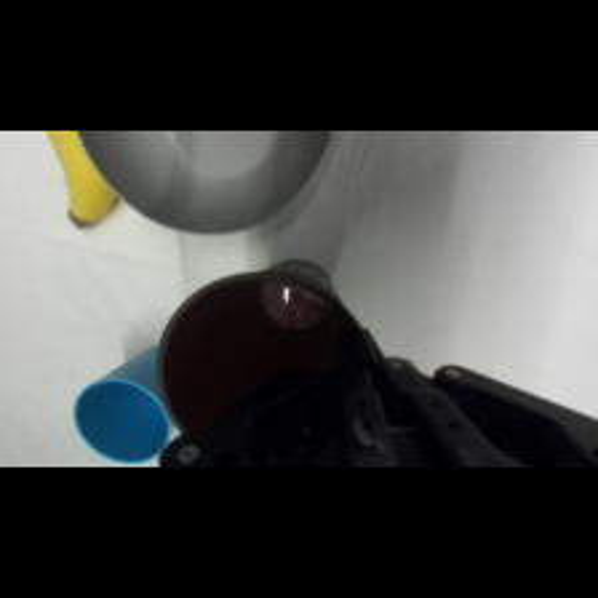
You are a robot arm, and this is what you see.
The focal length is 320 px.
[request] What is the depth value of the grey bowl at column 201, row 174 (centimeters)?
[reply] about 26.7 cm
[request] Camera distance of the spot at column 487, row 313 (centimeters)?
[reply] about 29.5 cm
[request] What's the z-distance of the spot at column 14, row 412 from the camera (centimeters)?
[reply] about 36.0 cm
[request] please estimate depth for the spot at column 335, row 190
[centimeters]
[reply] about 27.1 cm
[request] Estimate how far from the lens the spot at column 404, row 404 is. [centimeters]
[reply] about 9.7 cm
